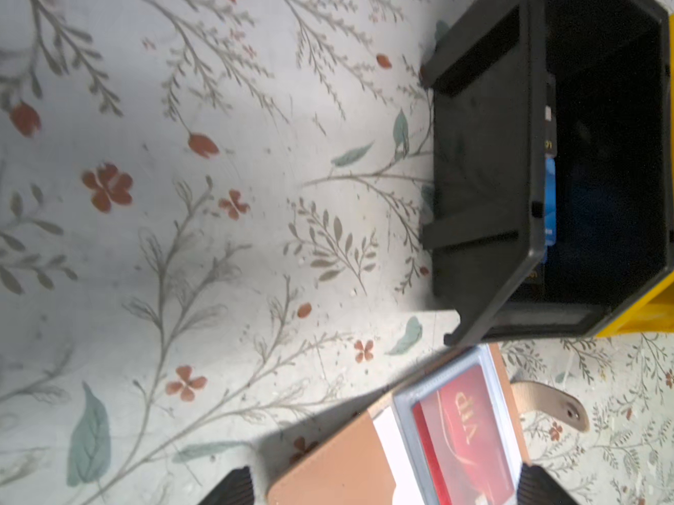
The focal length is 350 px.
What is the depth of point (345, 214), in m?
0.182
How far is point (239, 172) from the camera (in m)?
0.157
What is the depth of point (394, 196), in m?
0.196
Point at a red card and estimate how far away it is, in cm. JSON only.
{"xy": [453, 414], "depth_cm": 19.8}
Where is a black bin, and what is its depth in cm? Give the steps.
Position in the image: (580, 36)
Edge pixels: (435, 164), (670, 158)
Size in the image = sqrt((670 - 435)^2 + (164 - 158)^2) = 235 px
Actual size: about 12.8 cm
Distance from the camera = focal length * actual size / size in the image = 350 * 12.8 / 235 = 19.1 cm
